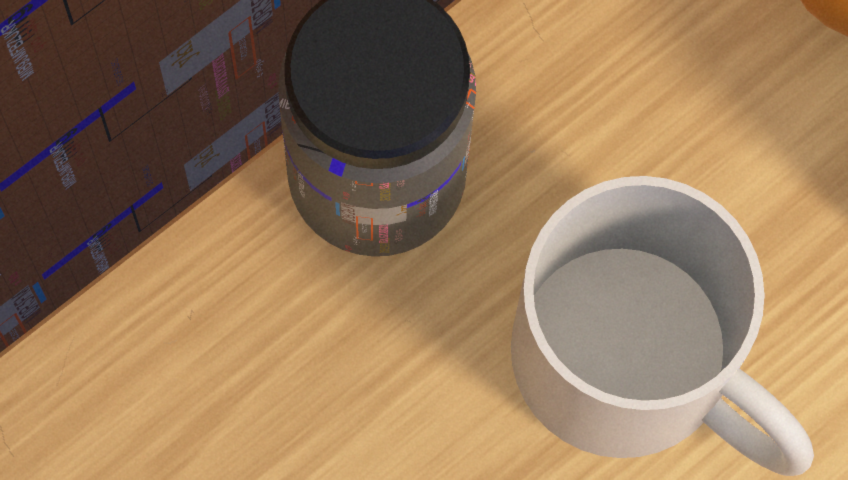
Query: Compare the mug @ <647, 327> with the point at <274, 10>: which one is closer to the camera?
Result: the mug @ <647, 327>
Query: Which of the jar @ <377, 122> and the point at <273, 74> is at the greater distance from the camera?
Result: the point at <273, 74>
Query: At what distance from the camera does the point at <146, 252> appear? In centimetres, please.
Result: 92.8 centimetres
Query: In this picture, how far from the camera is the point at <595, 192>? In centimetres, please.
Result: 85.0 centimetres
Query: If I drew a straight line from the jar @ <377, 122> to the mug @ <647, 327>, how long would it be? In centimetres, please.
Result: 15.1 centimetres
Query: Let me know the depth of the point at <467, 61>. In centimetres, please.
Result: 82.6 centimetres
